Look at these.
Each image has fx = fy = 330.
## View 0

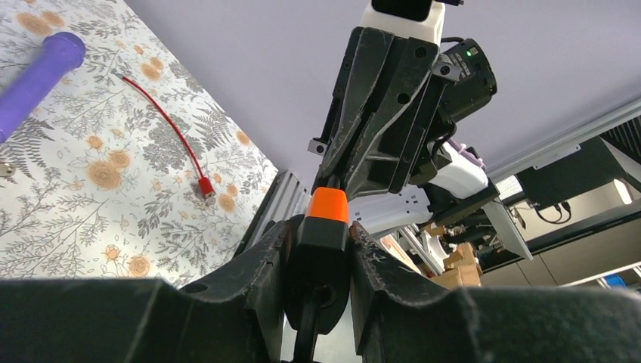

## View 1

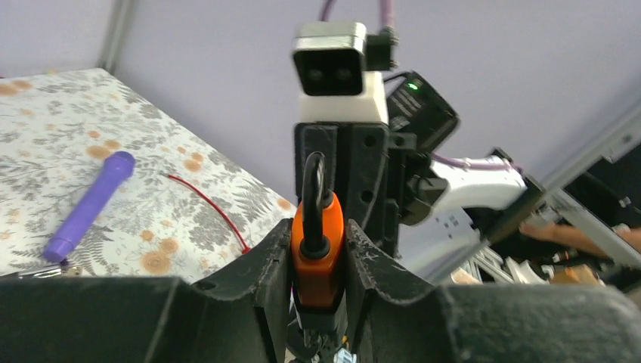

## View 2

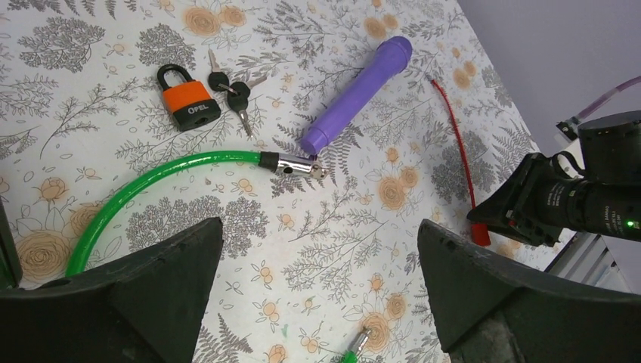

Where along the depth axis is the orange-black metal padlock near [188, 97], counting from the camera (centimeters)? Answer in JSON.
{"result_cm": 33}
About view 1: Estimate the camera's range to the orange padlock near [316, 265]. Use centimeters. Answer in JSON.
{"result_cm": 12}
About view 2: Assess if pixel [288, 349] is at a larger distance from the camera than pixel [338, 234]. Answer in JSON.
{"result": false}
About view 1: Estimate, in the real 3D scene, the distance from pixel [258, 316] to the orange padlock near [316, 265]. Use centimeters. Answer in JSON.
{"result_cm": 6}
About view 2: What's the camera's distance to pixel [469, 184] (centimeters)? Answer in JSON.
{"result_cm": 50}
